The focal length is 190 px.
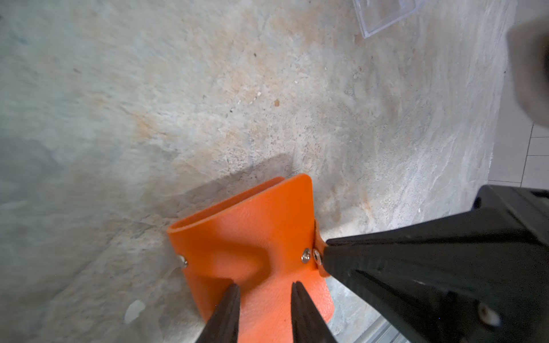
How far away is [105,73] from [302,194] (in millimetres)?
98

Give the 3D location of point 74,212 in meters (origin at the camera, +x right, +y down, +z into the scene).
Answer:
(-0.069, 0.010, 0.070)

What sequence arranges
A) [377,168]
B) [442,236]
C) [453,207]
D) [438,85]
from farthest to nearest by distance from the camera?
[453,207] → [438,85] → [377,168] → [442,236]

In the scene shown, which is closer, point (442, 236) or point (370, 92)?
point (442, 236)

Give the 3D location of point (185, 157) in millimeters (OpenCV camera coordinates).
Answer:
(-36, -11, 88)

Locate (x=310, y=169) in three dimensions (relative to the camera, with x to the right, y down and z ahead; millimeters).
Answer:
(32, -8, 132)

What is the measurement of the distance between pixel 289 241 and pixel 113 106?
9.9 cm

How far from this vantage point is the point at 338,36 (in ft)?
0.426

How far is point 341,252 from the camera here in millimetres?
106

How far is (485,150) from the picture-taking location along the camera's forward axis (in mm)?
410

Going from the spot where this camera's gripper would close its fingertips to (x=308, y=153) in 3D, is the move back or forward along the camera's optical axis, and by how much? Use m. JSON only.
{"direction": "forward", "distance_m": 0.035}

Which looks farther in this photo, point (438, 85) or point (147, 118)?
point (438, 85)

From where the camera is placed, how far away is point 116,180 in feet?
0.247

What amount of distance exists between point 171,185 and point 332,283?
0.491 ft

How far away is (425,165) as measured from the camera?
0.796 ft

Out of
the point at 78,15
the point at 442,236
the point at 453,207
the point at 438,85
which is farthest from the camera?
the point at 453,207

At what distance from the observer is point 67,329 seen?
0.239ft

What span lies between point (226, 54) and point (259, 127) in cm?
3.6

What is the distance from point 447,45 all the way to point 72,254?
378mm

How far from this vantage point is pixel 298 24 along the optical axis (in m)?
0.112

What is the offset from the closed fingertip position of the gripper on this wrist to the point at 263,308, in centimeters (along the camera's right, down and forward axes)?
(0.0, 1.4, 1.1)

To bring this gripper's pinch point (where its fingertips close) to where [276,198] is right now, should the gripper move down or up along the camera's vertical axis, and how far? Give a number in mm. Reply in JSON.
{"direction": "up", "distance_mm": 43}

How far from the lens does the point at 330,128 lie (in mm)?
138

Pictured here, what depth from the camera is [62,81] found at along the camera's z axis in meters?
0.064

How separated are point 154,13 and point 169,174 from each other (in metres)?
0.060

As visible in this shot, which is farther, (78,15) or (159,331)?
(159,331)

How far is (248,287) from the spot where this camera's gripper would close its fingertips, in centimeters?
0.8
